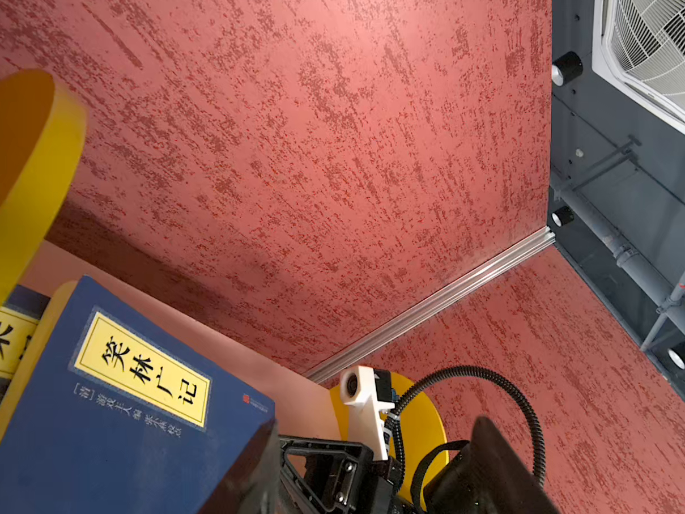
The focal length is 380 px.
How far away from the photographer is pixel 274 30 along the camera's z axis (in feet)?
1.325

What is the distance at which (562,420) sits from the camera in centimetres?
80.2

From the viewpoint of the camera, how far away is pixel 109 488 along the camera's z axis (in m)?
0.201

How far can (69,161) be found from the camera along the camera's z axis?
0.429 feet

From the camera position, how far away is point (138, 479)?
0.216 metres

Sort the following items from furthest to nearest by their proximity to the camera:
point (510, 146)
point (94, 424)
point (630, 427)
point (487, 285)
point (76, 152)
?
point (487, 285) → point (630, 427) → point (510, 146) → point (94, 424) → point (76, 152)

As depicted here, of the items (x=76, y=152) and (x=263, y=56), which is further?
(x=263, y=56)

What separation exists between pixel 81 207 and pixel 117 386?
365 millimetres

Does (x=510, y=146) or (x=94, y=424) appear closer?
(x=94, y=424)

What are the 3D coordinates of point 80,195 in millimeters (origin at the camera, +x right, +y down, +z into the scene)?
(-316, -72, 490)

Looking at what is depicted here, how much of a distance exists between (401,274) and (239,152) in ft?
1.591

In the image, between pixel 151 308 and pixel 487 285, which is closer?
pixel 151 308

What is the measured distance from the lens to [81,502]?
0.189 metres

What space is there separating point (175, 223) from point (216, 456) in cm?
37.1

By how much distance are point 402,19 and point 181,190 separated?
34.7 centimetres

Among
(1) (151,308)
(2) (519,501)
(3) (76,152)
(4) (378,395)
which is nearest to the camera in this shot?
(2) (519,501)

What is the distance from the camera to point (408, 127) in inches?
21.65

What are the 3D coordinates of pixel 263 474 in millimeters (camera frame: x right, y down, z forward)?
(-16, 42, 85)

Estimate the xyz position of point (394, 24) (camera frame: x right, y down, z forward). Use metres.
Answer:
(0.063, -0.259, 0.430)

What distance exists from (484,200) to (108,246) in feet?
2.113

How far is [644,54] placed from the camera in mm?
1716

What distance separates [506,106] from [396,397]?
449 mm

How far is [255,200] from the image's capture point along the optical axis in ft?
1.875
